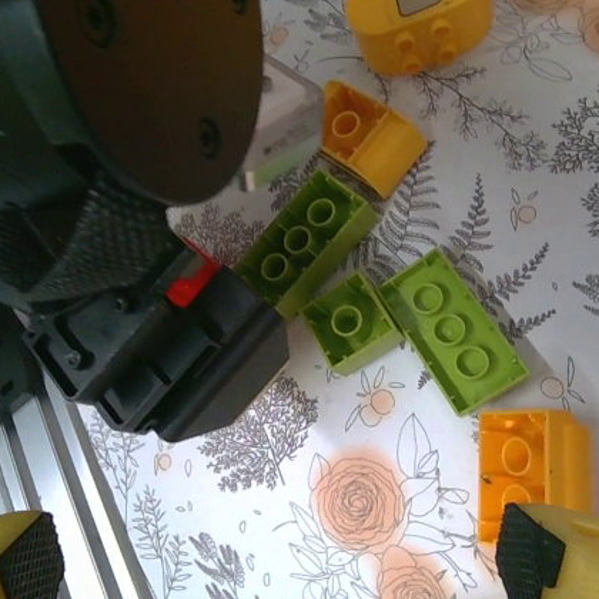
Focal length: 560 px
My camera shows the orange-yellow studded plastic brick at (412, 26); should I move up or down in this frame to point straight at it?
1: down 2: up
2
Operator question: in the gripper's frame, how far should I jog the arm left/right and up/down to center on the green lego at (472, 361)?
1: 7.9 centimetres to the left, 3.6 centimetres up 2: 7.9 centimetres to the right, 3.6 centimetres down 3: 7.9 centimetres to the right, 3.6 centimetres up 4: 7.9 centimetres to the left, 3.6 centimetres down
2
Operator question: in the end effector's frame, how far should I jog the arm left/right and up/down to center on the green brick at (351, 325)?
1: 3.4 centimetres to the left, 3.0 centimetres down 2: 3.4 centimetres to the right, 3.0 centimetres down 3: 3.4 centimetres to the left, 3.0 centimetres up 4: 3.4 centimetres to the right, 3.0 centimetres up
2
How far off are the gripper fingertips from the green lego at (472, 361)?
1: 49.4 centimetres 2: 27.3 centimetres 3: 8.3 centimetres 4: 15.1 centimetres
4
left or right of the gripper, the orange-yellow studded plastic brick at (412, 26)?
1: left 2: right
2
